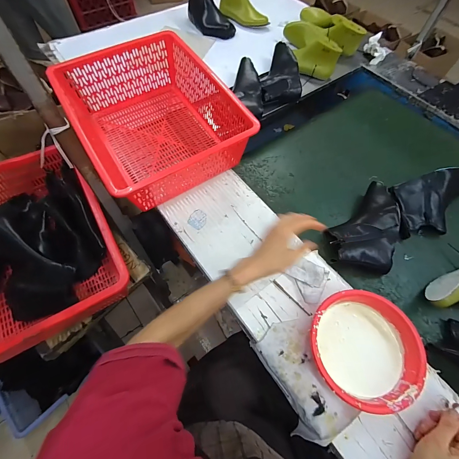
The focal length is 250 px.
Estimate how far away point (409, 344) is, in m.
0.429
